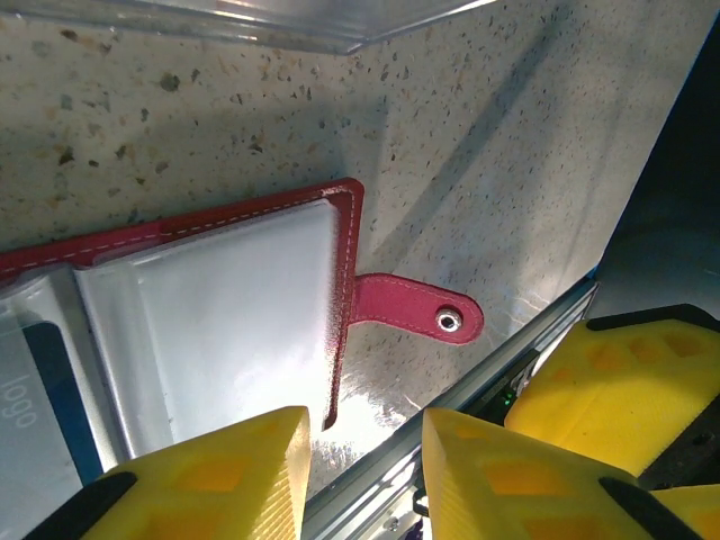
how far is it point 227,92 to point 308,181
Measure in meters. 0.034 meters
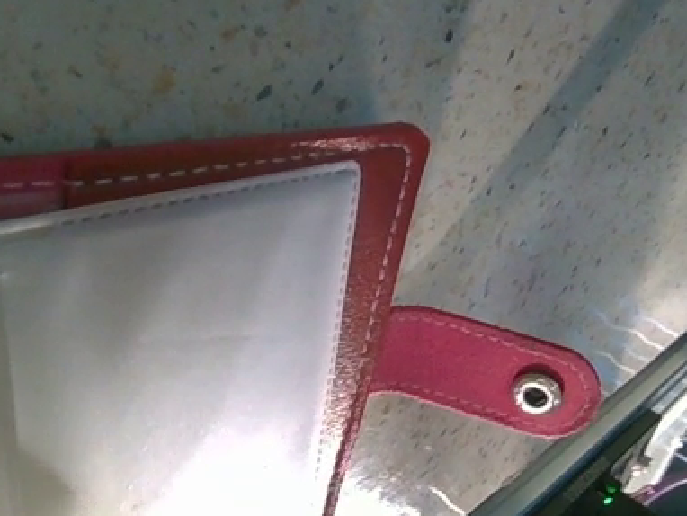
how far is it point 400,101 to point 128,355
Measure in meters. 0.061 meters
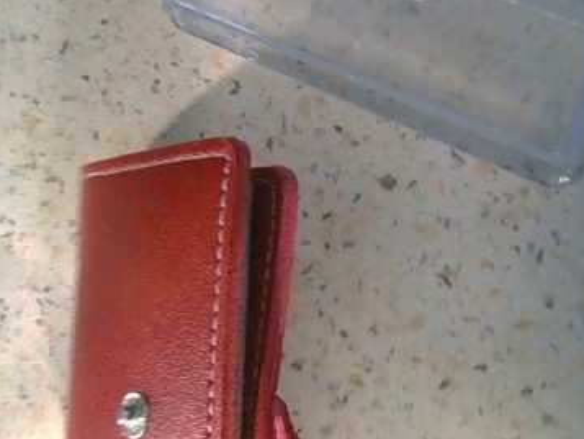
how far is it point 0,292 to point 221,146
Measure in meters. 0.098 meters
